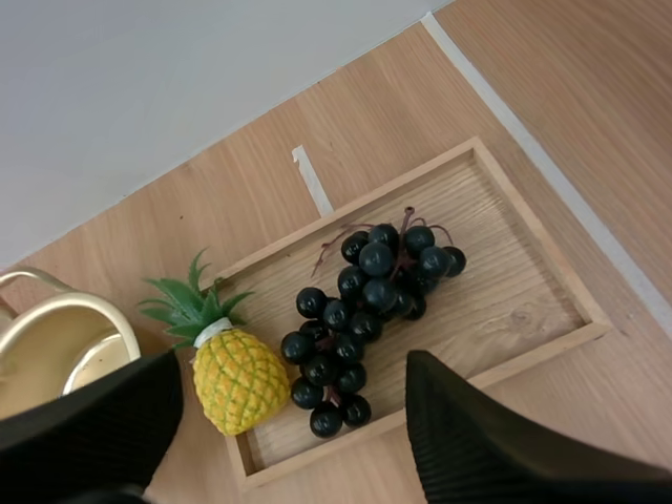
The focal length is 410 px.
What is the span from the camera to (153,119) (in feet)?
1.171

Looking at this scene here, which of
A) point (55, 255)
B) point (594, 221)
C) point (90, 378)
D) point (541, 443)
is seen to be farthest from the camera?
point (55, 255)

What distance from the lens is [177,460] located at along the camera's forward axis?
0.319 meters

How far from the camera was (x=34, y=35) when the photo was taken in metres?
0.268

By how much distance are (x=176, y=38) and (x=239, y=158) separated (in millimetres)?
116

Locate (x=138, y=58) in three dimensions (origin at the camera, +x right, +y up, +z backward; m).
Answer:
(-0.153, 0.151, -0.307)

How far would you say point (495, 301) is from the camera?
27.5cm

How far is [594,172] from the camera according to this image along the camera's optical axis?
289 millimetres

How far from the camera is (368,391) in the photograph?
0.283 meters

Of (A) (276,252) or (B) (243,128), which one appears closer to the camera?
(A) (276,252)

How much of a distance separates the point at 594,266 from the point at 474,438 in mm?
249

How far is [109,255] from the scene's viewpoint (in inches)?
16.06

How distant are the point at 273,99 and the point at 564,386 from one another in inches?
13.36

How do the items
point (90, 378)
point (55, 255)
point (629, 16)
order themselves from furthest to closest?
point (55, 255)
point (90, 378)
point (629, 16)

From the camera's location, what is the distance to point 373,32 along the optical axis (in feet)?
1.211

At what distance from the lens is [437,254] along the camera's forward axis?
25.0 cm

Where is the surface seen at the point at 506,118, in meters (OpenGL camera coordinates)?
(0.134, 0.110, -0.322)

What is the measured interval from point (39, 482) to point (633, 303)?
305 millimetres

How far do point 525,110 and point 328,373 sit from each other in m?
0.252

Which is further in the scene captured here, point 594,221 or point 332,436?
point 594,221

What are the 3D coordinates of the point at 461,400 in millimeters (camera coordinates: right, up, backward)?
(25, -29, -81)

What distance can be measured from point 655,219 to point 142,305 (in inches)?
16.24

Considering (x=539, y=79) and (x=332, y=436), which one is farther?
(x=539, y=79)
